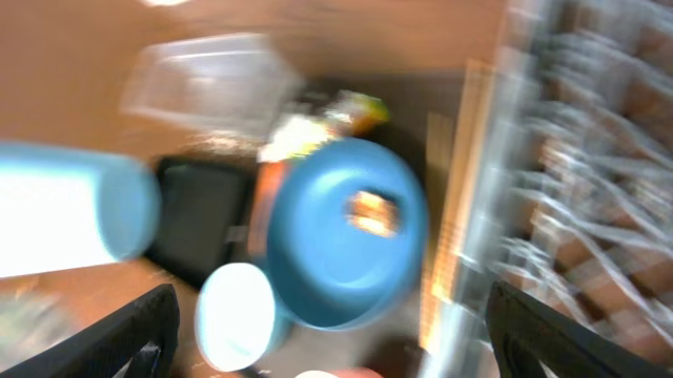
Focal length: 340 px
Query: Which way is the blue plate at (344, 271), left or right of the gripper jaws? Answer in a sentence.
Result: The lateral correction needed for the blue plate is to the right.
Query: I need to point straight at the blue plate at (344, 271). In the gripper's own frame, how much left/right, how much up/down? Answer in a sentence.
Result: Aligning the claw with the blue plate at (344, 271) in the gripper's own frame takes 1.1 centimetres to the right and 17.7 centimetres down.
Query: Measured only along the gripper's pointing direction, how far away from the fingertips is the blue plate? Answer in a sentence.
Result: The axial distance from the jaws to the blue plate is 24.1 centimetres.
